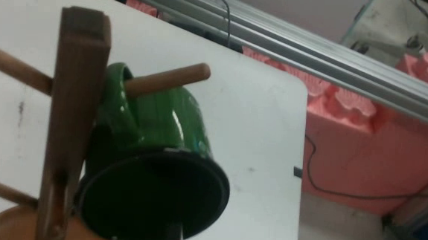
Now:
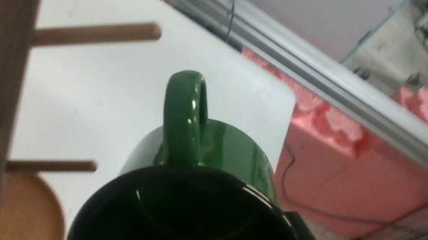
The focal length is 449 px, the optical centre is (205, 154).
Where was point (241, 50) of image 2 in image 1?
[242, 51]
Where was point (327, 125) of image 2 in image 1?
[339, 106]
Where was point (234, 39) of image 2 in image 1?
[236, 40]
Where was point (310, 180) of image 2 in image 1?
[331, 162]
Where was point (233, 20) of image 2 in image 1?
[230, 23]
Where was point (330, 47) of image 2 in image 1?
[327, 29]
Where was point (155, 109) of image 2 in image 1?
hidden
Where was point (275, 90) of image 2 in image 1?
[286, 85]
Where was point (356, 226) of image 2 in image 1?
[384, 200]
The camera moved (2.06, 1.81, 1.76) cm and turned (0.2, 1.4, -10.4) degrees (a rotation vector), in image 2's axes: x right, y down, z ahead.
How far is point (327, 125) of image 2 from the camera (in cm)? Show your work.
In image 1: (339, 106)
Lens distortion: small
With the camera's turn undone = (339, 106) rotated by (-0.2, -1.4, 10.4) degrees = (333, 132)
Parallax in y = 132 − 125 = 7 px, too small to triangulate
Depth ≈ 117.8 cm
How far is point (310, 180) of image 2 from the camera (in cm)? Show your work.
In image 1: (331, 162)
Lens distortion: small
With the camera's turn undone = (331, 162) rotated by (-0.2, -1.4, 10.4) degrees = (316, 185)
Parallax in x = 316 − 310 = 6 px, too small to triangulate
Depth ≈ 131.4 cm
